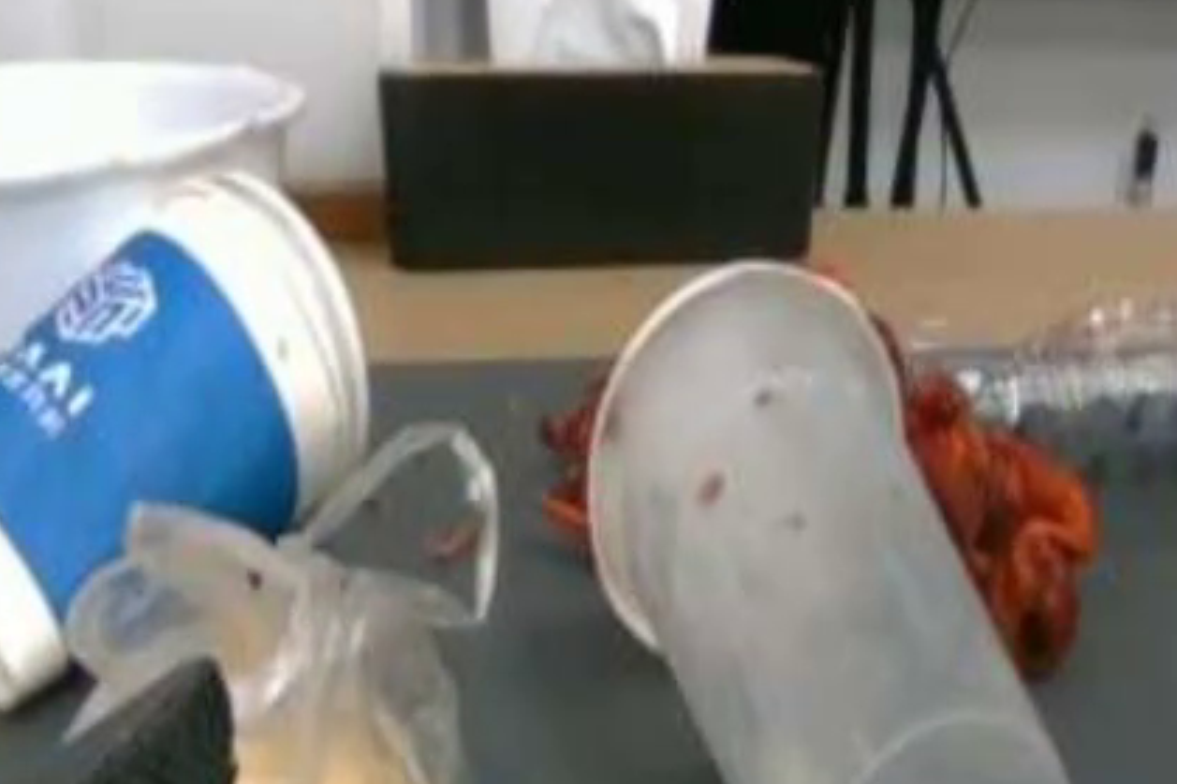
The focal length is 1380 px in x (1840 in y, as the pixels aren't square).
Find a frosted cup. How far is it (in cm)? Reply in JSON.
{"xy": [776, 554], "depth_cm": 29.1}
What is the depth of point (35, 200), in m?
0.411
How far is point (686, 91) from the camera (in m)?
0.705
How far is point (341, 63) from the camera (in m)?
0.762
